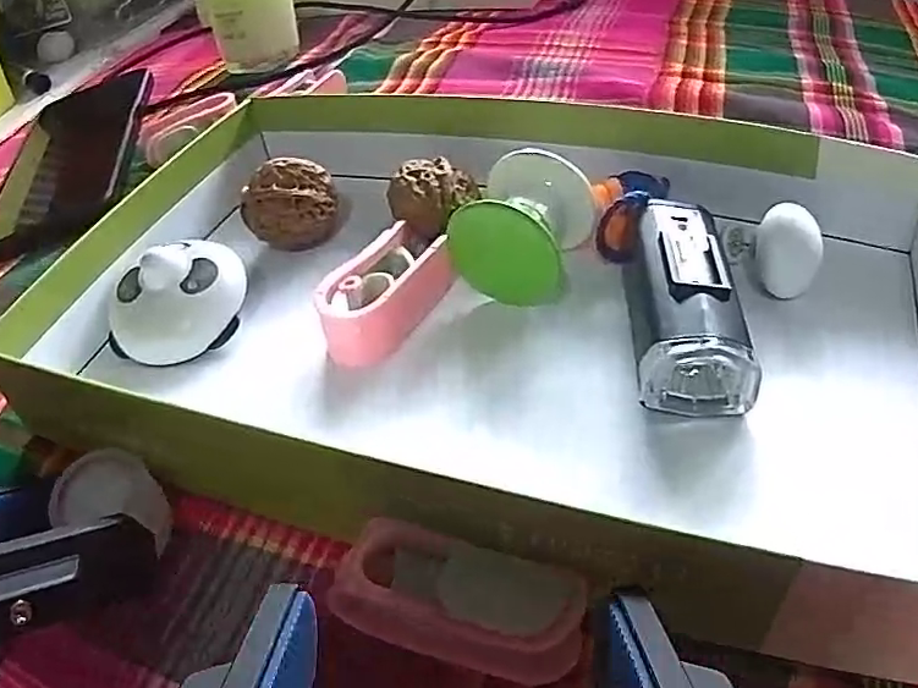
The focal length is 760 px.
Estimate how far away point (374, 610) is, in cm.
13.3
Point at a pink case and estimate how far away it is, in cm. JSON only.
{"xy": [461, 600], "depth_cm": 12.9}
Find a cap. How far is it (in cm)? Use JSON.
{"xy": [100, 490], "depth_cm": 16.1}
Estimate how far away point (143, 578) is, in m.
0.153
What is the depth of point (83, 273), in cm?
20.8
